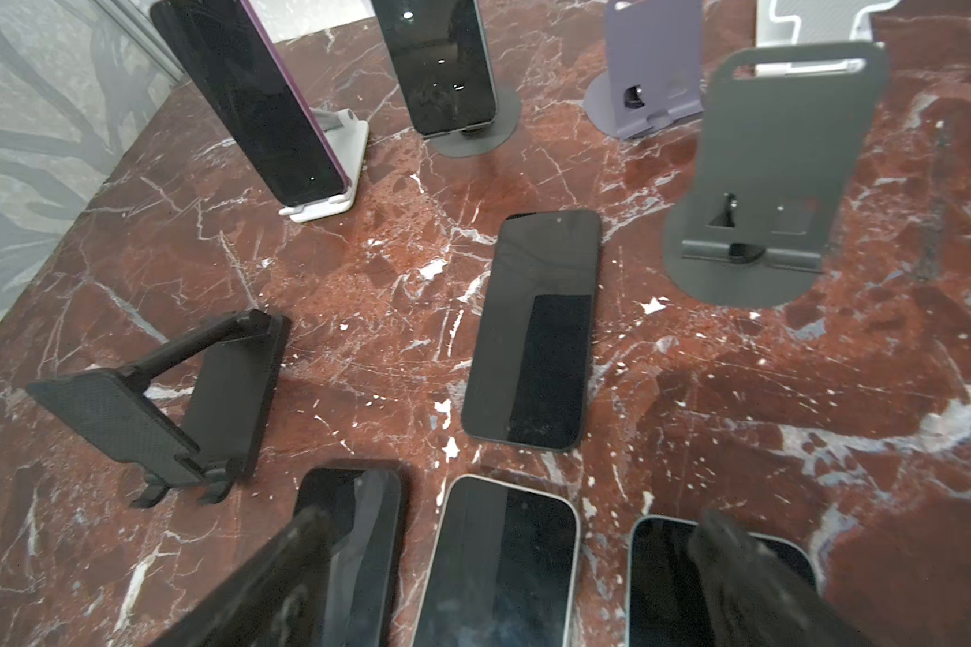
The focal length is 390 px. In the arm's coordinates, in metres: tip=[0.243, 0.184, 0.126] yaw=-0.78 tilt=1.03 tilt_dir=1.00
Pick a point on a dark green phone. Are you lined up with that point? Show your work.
Dark green phone: pixel (429, 37)
Spot straight below the gripper: (576, 535)
Offset right in the picture ≈ -0.061 m
Offset up in the picture ≈ 0.282 m
Picture right, in the arm's axes = (cos(yaw), sin(yaw)) = (cos(-0.78), sin(-0.78)) = (0.711, -0.703)
Picture up, in the arm's axes = (-sin(yaw), cos(yaw)) = (0.703, 0.711)
Move = offset right × picture right + offset up × picture up = -0.061 × (0.711, -0.703) + 0.282 × (0.703, 0.711) = (0.155, 0.243) m
New position = tip + move = (0.243, 0.184) + (0.155, 0.243) = (0.398, 0.427) m
Distance to move = √(0.155² + 0.243²) = 0.288 m
Lined up (within 0.02 m)? 0.288 ≥ 0.02, so no
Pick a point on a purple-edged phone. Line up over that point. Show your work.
Purple-edged phone: pixel (249, 93)
Spot straight below the gripper: (576, 535)
Offset right in the picture ≈ -0.200 m
Offset up in the picture ≈ 0.269 m
Picture right, in the arm's axes = (cos(yaw), sin(yaw)) = (cos(-0.78), sin(-0.78)) = (0.711, -0.703)
Picture up, in the arm's axes = (-sin(yaw), cos(yaw)) = (0.703, 0.711)
Move = offset right × picture right + offset up × picture up = -0.200 × (0.711, -0.703) + 0.269 × (0.703, 0.711) = (0.047, 0.332) m
New position = tip + move = (0.243, 0.184) + (0.047, 0.332) = (0.290, 0.516) m
Distance to move = √(0.047² + 0.332²) = 0.335 m
Already lined up (within 0.02 m)? 0.335 ≥ 0.02, so no
